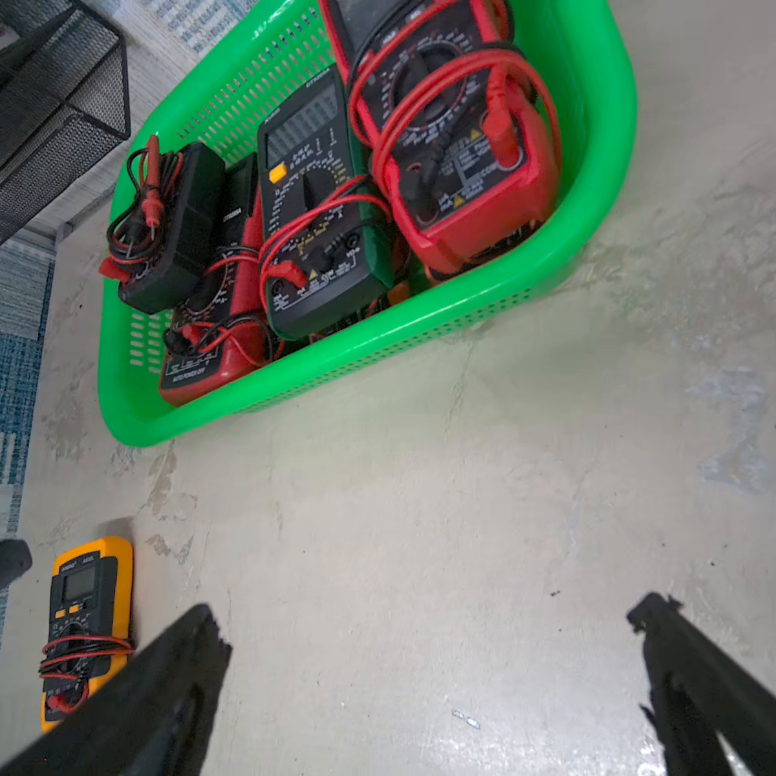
Shift the hand to face the black multimeter at (339, 251): how much over and up or down? Round it. Don't use digits.
Answer:
two inches to the left / two inches up
Determine which is closer to the fingertips between the green basket at (275, 50) and the yellow multimeter at (89, 648).
Answer:
the green basket
Q: how far are the fingertips from the red multimeter at (443, 82)? Round it. Don't use digits.
Answer:
eight inches
Distance from the jaw tips to the black multimeter at (339, 251) along the approach axis? Round it. Don't use digits.
Answer:
seven inches
